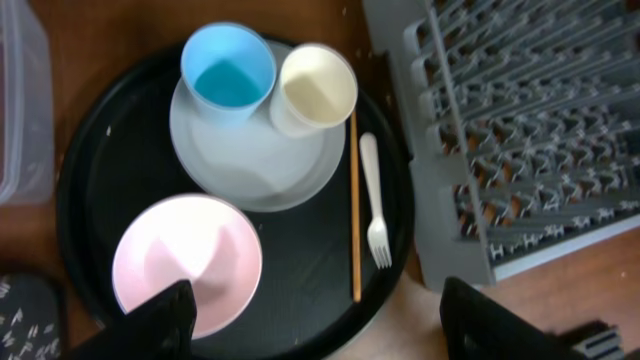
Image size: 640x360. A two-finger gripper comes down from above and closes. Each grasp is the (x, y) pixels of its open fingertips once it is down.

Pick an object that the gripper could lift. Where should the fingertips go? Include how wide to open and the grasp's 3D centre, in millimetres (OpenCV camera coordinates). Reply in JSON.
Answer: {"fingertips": [[121, 227], [162, 243]], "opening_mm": 37, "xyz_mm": [-161, 50, 290]}

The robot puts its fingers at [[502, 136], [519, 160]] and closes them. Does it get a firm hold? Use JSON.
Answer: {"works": true}

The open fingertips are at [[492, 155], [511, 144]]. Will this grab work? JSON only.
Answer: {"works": false, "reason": "too_narrow"}

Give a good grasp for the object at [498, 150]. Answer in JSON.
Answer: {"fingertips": [[513, 136], [519, 159]]}

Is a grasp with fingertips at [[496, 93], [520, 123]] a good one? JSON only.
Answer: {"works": true}

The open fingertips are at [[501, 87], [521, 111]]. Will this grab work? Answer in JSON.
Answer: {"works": false, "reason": "slips"}

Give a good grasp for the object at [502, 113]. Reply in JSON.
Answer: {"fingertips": [[497, 96], [520, 119]]}

